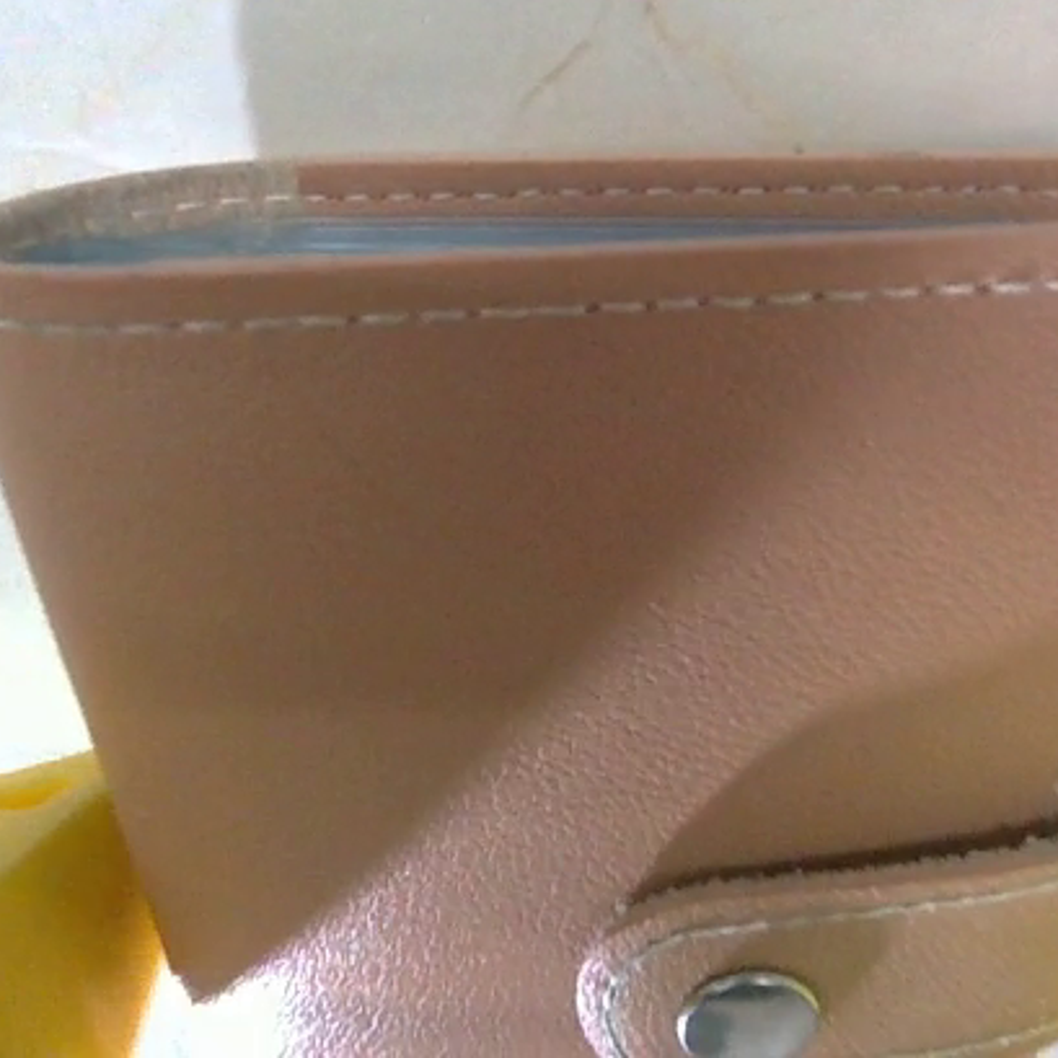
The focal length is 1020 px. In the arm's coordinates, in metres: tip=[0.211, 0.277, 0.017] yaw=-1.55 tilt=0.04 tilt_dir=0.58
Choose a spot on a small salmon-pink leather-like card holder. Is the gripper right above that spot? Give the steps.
Small salmon-pink leather-like card holder: pixel (601, 580)
Spot straight below the gripper: (635, 800)
Gap right in the picture ≈ -0.001 m
Gap up in the picture ≈ 0.038 m
Picture right, in the arm's axes = (cos(yaw), sin(yaw)) = (cos(-1.55), sin(-1.55)) = (0.021, -1.000)
Picture up, in the arm's axes = (-sin(yaw), cos(yaw)) = (1.000, 0.021)
Move = gap right × picture right + gap up × picture up = -0.001 × (0.021, -1.000) + 0.038 × (1.000, 0.021) = (0.038, 0.002) m
Target = tip + move = (0.211, 0.277) + (0.038, 0.002) = (0.249, 0.279) m
Length of the move = √(0.038² + 0.002²) = 0.038 m
Lined up (within 0.02 m)? 0.038 ≥ 0.02, so no
